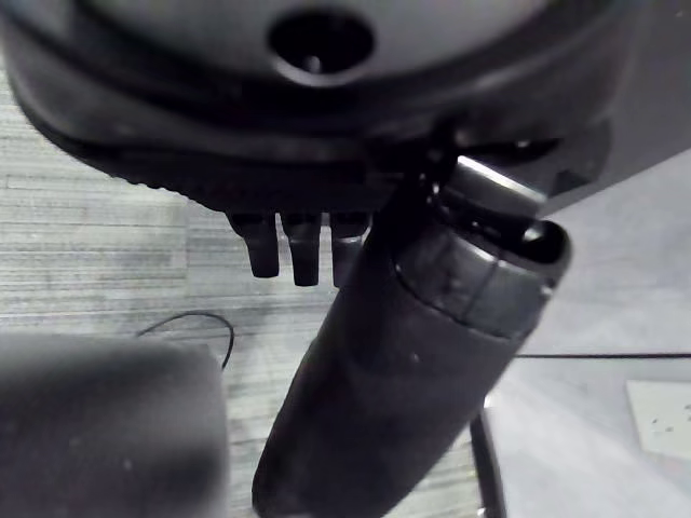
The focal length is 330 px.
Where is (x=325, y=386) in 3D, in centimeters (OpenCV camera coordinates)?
(-0.9, 2.9, 8.3)

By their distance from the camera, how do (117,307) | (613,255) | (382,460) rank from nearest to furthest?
(382,460)
(613,255)
(117,307)

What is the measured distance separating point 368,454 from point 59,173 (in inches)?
30.86

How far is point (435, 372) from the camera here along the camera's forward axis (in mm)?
66

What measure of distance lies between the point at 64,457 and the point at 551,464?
71.8cm

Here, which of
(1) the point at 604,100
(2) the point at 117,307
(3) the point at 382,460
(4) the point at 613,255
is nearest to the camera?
(1) the point at 604,100

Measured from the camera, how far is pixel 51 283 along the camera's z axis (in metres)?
0.561

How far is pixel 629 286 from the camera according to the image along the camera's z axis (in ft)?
1.394

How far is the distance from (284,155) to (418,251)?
31 mm

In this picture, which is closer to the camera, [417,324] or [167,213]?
[417,324]

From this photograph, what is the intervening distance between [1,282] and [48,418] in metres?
0.727

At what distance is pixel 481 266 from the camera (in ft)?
0.178

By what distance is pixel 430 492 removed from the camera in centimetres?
64.6

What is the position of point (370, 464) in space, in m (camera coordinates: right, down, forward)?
(0.002, 0.046, 0.078)

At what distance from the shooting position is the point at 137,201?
0.611 meters

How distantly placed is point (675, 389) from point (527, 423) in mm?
301

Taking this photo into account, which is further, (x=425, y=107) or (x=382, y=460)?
(x=382, y=460)

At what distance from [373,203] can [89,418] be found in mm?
80

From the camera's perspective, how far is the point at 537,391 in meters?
0.600

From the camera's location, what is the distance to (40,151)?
58.7 centimetres

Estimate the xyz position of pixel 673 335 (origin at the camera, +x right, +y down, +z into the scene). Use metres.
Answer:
(0.366, 0.072, 0.380)

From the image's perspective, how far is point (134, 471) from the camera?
7.0 cm

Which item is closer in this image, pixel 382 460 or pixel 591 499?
pixel 382 460
